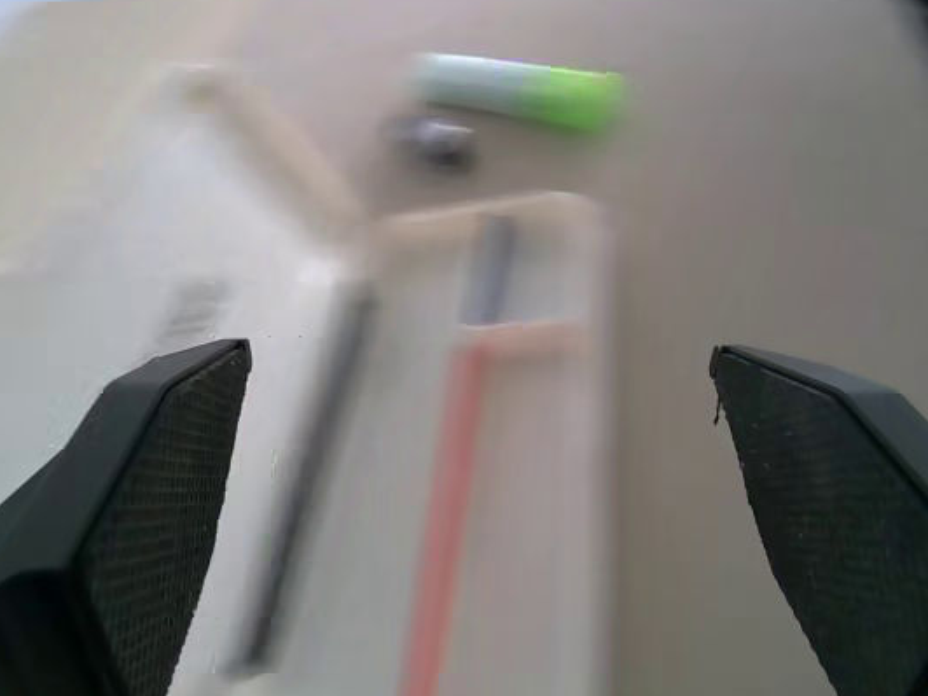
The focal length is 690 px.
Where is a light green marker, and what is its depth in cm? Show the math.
Pixel: (565, 98)
Endpoints: (515, 114), (521, 64)
Apparent size = √((521 - 515)² + (114 - 64)²) = 50 px
True size ≈ 2.4 cm
Distance = focal length · true size / apparent size = 690 · 2.4 / 50 = 33.1 cm
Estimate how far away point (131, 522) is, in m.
0.064
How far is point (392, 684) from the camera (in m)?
0.175
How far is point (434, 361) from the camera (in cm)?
24.3
